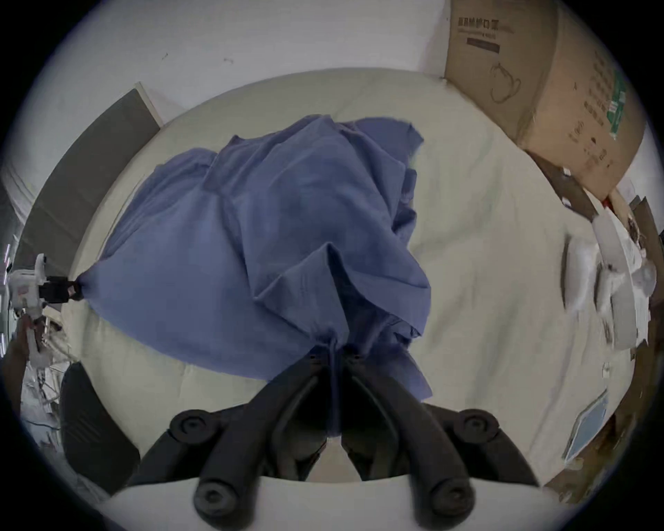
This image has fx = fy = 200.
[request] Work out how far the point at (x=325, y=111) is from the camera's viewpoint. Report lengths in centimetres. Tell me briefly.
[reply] The point at (x=325, y=111) has a depth from the camera of 29.4 cm.
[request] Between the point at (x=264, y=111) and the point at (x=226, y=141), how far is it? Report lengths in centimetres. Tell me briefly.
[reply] The distance separating the point at (x=226, y=141) and the point at (x=264, y=111) is roughly 13.3 cm.
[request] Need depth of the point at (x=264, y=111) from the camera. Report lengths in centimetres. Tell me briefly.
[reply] From where the picture was taken, the point at (x=264, y=111) is about 34.3 cm away.
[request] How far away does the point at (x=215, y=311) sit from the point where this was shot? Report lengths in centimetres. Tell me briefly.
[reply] Relative to the camera, the point at (x=215, y=311) sits at a depth of 15.9 cm.
